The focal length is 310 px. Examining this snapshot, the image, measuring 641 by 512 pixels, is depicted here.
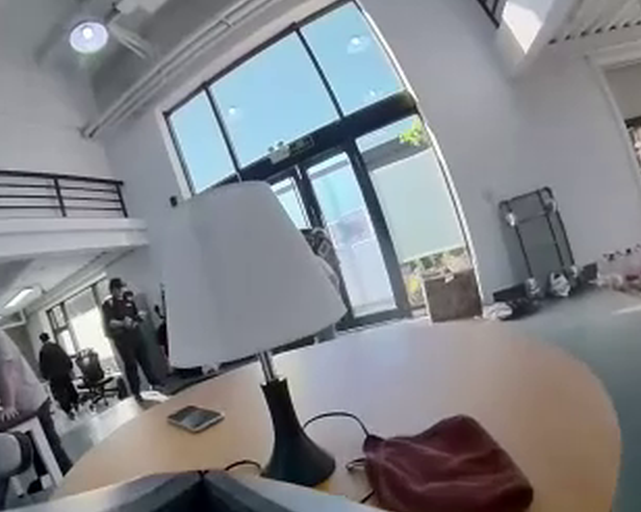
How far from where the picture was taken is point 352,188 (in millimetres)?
4176

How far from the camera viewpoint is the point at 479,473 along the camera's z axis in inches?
9.74

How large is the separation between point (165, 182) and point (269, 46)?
2.48 meters

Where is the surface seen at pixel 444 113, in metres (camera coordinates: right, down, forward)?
(1.429, -1.587, 3.598)

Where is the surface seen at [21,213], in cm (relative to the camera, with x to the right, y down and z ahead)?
(-362.3, -74.9, 279.6)

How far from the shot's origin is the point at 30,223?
8.894 feet

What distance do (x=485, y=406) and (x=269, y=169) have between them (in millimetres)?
4178

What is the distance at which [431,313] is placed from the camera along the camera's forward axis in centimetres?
359.6

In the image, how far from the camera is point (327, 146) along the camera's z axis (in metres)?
4.12

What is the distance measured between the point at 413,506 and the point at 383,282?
396.3 centimetres

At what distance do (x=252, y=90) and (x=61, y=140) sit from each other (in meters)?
2.92

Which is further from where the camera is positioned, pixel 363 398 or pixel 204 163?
pixel 204 163

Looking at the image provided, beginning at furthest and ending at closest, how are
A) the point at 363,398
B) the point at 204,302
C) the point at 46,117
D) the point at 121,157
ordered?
the point at 121,157, the point at 46,117, the point at 363,398, the point at 204,302

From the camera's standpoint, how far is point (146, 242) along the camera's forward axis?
444.1 centimetres

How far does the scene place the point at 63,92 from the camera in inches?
146.40

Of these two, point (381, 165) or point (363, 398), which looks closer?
point (363, 398)

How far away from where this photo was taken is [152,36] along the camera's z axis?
12.800 feet

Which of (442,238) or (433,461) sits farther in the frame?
(442,238)

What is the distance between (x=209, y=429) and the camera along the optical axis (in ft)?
1.75

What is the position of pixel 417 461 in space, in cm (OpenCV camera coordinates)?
(11.0, 19.7, 28.5)

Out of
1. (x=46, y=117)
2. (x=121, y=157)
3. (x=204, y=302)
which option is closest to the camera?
(x=204, y=302)

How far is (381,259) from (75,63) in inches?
213.57

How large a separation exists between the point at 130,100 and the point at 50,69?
1500 millimetres
